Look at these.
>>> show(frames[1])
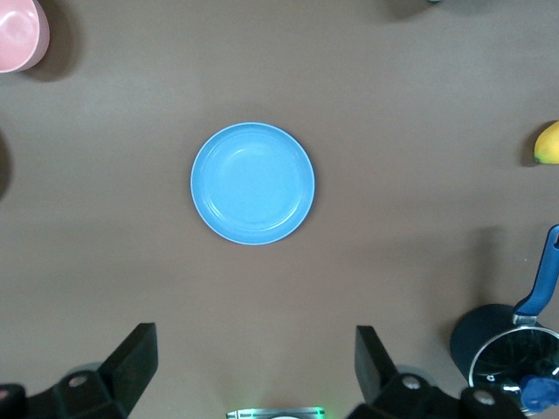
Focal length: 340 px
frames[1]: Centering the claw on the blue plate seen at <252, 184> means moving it 1.3 inches to the left and 2.2 inches up.
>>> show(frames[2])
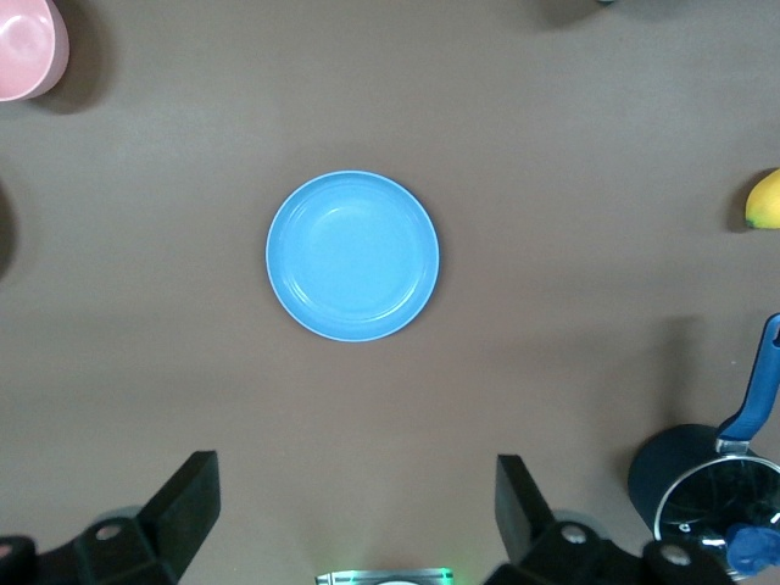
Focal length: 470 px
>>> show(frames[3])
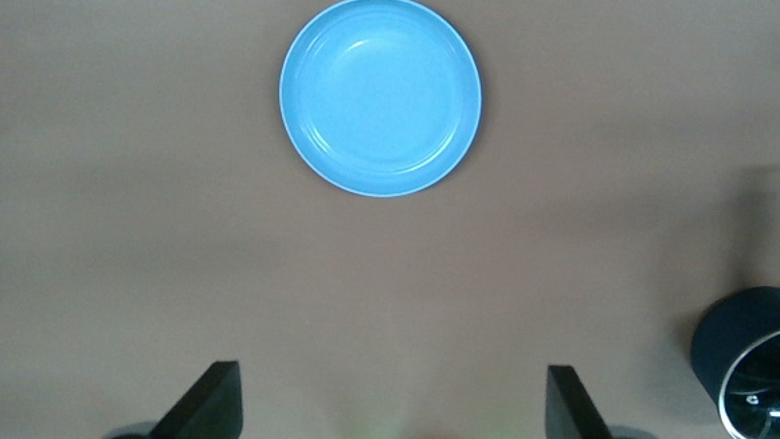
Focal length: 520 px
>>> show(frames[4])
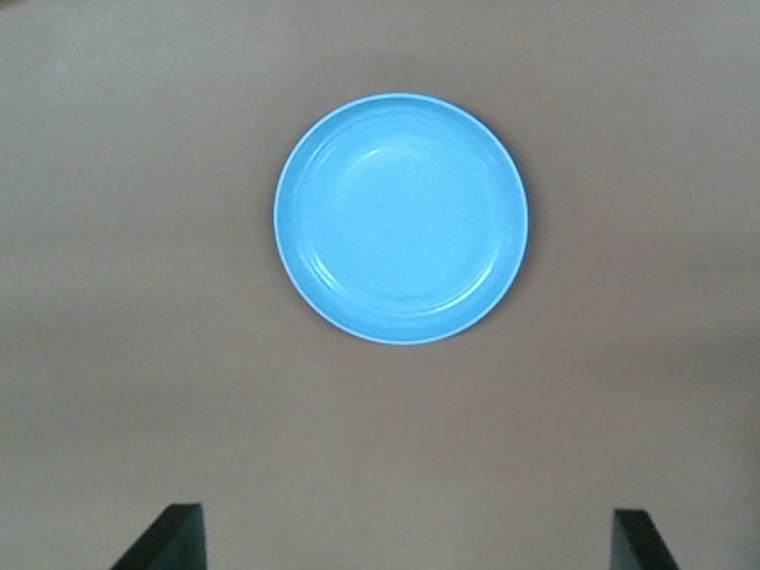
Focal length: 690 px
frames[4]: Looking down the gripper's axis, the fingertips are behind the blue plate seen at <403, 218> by 15.7 inches.
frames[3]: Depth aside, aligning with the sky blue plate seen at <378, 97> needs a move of 1.6 inches to the left and 4.3 inches up.
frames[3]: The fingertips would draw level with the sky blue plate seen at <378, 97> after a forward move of 14.8 inches.
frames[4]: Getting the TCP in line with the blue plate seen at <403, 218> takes 1.2 inches to the left and 2.3 inches up.
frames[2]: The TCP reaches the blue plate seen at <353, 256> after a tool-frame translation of 1.2 inches to the left, 2.3 inches up and 15.7 inches forward.
